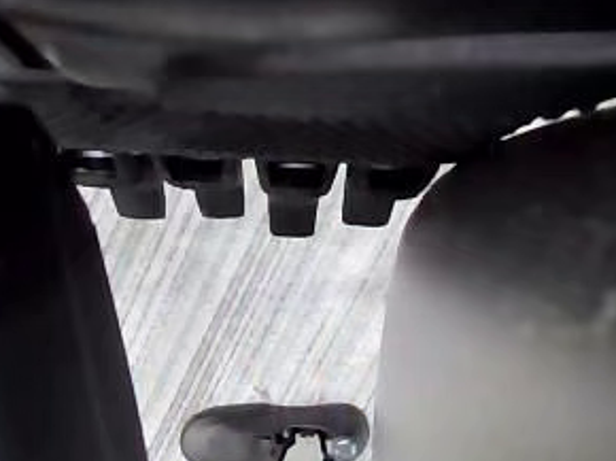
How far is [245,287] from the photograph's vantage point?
0.642 meters

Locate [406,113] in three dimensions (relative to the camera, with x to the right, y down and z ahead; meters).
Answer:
(0.010, -0.012, 0.069)

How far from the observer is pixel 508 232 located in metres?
0.077

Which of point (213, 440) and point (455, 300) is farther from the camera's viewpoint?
point (213, 440)

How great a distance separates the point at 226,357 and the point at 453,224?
59.7cm

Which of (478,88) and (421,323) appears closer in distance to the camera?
(478,88)

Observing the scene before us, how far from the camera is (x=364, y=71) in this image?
0.062 m

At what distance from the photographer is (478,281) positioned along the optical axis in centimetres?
7.9

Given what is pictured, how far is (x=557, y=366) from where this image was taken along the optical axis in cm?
6.7

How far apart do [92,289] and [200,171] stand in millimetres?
44

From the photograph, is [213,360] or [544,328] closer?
[544,328]

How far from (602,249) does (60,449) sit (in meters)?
0.060

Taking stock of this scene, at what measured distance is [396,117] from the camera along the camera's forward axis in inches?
2.74

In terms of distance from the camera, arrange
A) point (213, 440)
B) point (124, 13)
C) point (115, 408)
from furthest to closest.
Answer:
1. point (213, 440)
2. point (115, 408)
3. point (124, 13)

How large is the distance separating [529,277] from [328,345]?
0.599 metres

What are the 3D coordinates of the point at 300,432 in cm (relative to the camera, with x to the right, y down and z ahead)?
(-0.6, 15.8, 49.6)

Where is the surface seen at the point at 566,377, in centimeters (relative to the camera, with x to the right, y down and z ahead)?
(2.7, 1.5, 6.6)

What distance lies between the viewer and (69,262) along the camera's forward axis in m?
0.068

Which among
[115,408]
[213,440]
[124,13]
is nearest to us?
[124,13]

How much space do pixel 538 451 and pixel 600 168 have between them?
0.031 meters

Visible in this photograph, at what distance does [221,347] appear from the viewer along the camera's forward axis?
65.5cm

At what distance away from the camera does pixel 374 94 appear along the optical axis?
0.065m

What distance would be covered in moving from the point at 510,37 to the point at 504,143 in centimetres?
2.8
